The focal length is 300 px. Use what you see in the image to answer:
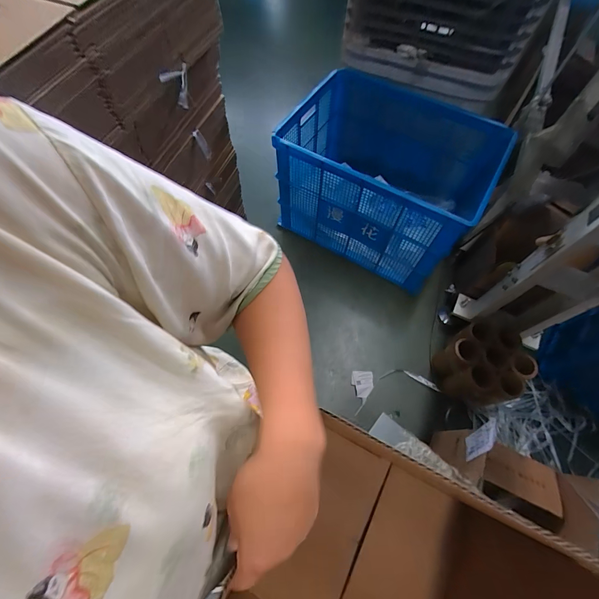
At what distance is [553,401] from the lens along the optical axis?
1164 millimetres

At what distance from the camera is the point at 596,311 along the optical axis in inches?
42.21

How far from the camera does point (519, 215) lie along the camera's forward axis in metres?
1.24

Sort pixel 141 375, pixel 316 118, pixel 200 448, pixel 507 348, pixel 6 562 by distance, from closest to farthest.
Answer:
pixel 6 562, pixel 141 375, pixel 200 448, pixel 507 348, pixel 316 118

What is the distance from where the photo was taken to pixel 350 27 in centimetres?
119.4

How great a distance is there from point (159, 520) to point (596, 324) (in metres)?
1.44

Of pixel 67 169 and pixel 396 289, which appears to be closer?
pixel 67 169

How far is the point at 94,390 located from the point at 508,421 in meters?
1.40

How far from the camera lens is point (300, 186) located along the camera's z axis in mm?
1268

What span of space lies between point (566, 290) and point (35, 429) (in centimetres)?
112.6

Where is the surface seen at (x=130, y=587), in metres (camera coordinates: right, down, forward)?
(-0.086, 0.147, 0.154)

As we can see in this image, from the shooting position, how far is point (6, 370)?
0.12 m

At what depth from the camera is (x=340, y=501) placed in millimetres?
668

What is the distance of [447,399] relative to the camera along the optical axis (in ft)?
3.79

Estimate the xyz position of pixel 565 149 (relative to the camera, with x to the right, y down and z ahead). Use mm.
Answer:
(761, -428, 869)

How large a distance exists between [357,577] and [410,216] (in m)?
1.00

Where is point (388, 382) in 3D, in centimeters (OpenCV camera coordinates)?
(35.5, 33.1, 121.4)

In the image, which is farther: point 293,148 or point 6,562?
point 293,148

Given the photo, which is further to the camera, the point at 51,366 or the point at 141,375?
the point at 141,375

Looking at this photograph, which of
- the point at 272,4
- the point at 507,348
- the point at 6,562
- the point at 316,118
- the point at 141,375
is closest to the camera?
the point at 6,562

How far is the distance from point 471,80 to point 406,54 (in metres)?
0.27

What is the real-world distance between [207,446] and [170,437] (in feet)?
0.12

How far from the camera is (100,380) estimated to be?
0.492 feet
